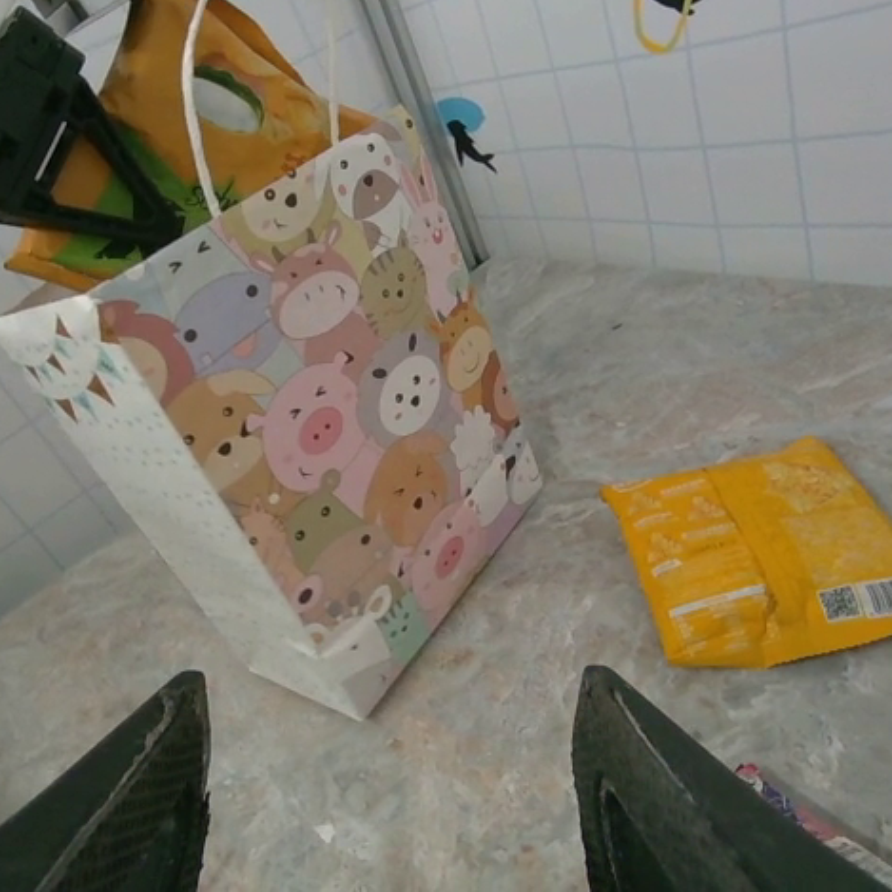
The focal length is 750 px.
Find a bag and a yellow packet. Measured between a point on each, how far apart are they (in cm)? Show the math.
Bag: at (284, 392), depth ≈ 33.8 cm
Yellow packet: at (771, 560), depth ≈ 37.0 cm
Gap across the image ≈ 25.3 cm
Depth gap = 37.0 - 33.8 = 3.2 cm
Total distance = √(gap across the image² + depth gap²) = √(25.3² + 3.2²) = 25.5 cm
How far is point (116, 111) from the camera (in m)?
0.313
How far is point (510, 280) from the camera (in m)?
0.820
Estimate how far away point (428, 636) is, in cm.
43.8
